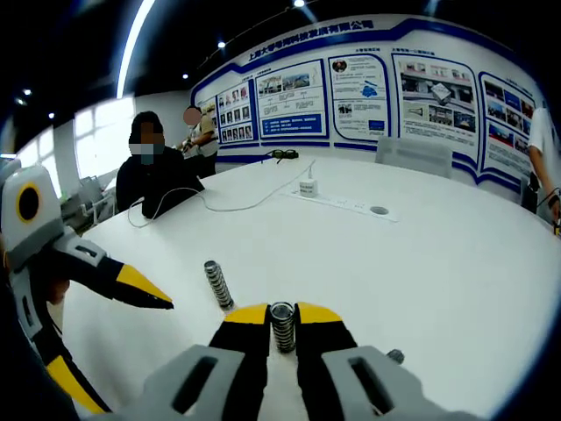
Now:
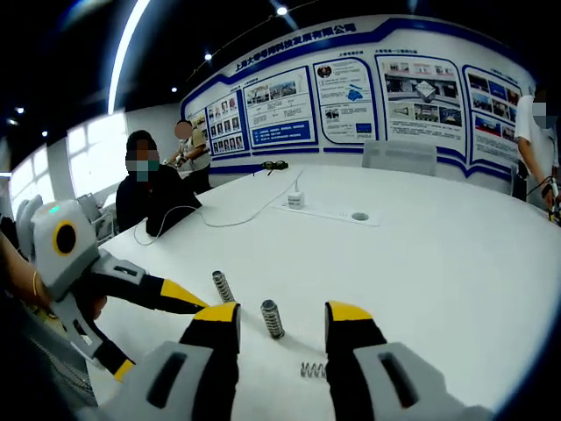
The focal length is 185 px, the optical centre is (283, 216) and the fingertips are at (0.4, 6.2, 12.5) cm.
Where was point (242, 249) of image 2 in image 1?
[245, 236]
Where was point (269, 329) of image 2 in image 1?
[277, 341]
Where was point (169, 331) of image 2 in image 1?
[144, 328]
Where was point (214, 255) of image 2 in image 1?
[212, 242]
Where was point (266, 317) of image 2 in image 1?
[277, 327]
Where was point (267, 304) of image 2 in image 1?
[280, 312]
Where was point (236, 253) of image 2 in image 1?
[238, 240]
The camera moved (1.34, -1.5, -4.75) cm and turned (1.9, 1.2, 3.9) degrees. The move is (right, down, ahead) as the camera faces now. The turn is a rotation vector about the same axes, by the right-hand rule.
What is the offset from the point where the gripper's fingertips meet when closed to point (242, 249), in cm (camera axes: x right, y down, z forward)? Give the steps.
Match in image 1: (245, 236)
Lens distortion: small
With the camera's turn undone = (245, 236) rotated by (-1.9, -1.2, -3.9) degrees = (242, 245)
Disparity in y = 245 − 249 = -4 px, too small to triangulate
Depth by eye ≈ 34.2 cm
Right of the camera ≈ -7.9 cm
Down from the camera ≈ 6.2 cm
Offset = (right, down, depth) − fingertips = (-7.9, 6.2, 34.2) − (0.4, 6.2, 12.5) = (-8.3, 0.0, 21.7) cm
If I closed now, would that point be between the fingertips? no
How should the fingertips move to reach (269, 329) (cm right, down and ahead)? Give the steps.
Match in image 1: (277, 341)
Lens distortion: large, but it has little effect on this depth
With the camera's turn undone = (277, 341) rotated by (-1.9, -1.2, -3.9) degrees = (282, 350)
Disparity in y = 350 − 329 = 21 px
Pixels from centre = 350 − 216 = 134 px
Depth = (focal length × move down − pixels from centre × move ahead) / disparity = (185 × (-1.5) − 134 × (-4.75)) / 21 = (-277.5 − (-636.5)) / 21 = 359 / 21 = 17.1 cm
Right of the camera ≈ -1.5 cm
Down from the camera ≈ 12.1 cm
Offset = (right, down, depth) − fingertips = (-1.5, 12.1, 17.1) − (0.4, 6.2, 12.5) = (-1.9, 5.9, 4.6) cm
If I closed now, would that point be between the fingertips? no
